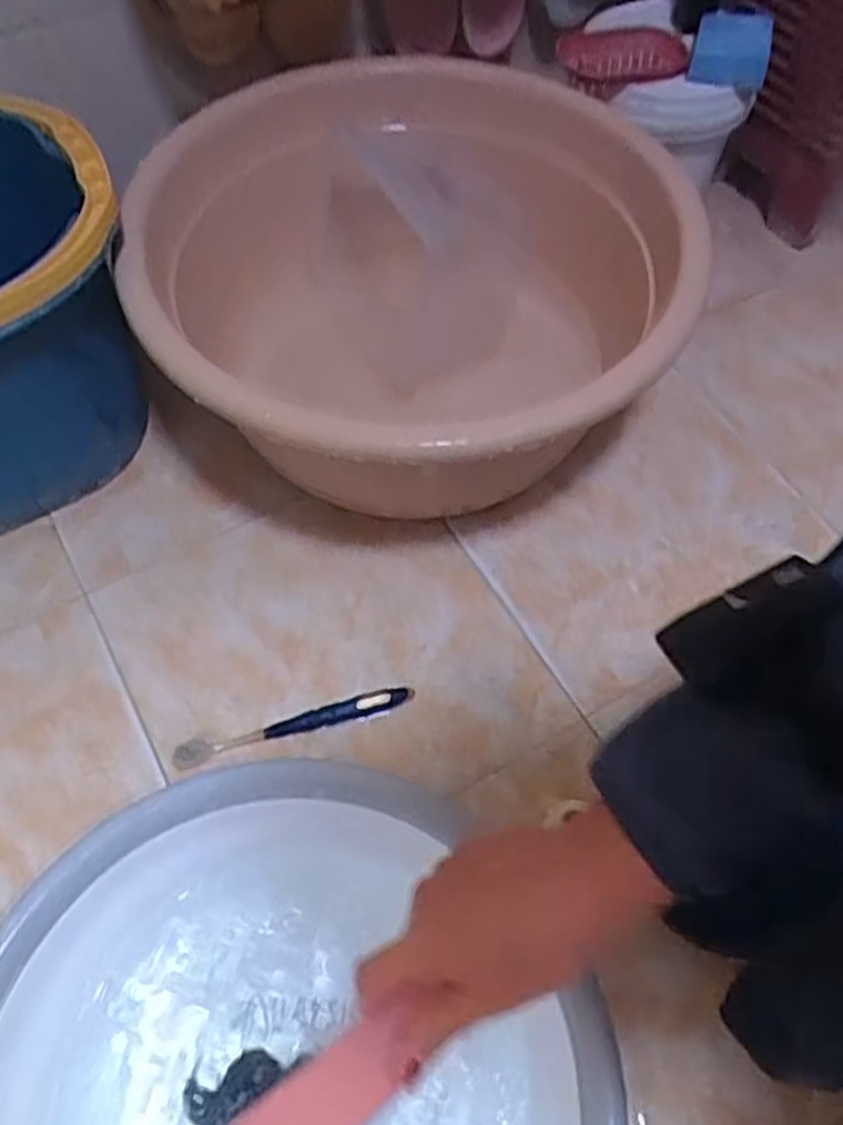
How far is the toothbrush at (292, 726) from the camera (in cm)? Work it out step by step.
Edges: (171, 759), (415, 691)
Physical size across the view ≈ 19.3 cm
Apparent size = √((415 - 171)² + (759 - 691)²) = 253 px
Focal length ≈ 840 px
Depth = focal length × physical size / apparent size = 840 × 19.3 / 253 = 64.1 cm
